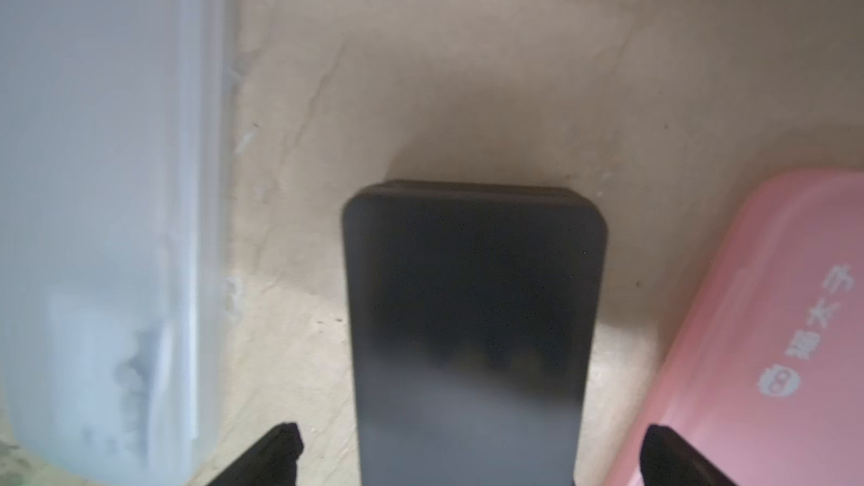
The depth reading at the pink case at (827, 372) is 10 centimetres.
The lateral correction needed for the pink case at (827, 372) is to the right.
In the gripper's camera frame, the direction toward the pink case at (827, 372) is up.
